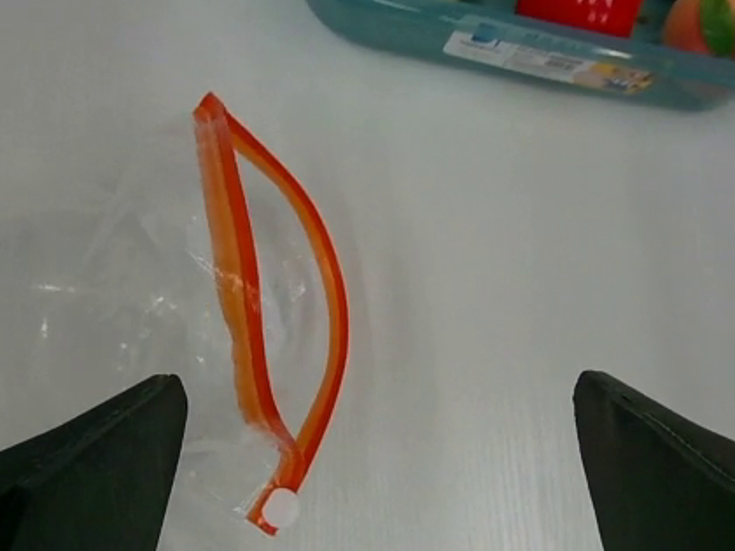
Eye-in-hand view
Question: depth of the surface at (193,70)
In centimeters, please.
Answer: 41.1 cm

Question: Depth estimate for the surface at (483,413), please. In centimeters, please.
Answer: 38.3 cm

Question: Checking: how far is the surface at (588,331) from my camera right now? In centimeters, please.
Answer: 40.4 cm

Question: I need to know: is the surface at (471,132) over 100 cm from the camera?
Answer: nope

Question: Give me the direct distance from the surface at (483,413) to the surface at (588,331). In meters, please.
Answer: 0.083 m

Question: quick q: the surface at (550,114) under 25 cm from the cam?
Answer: nope

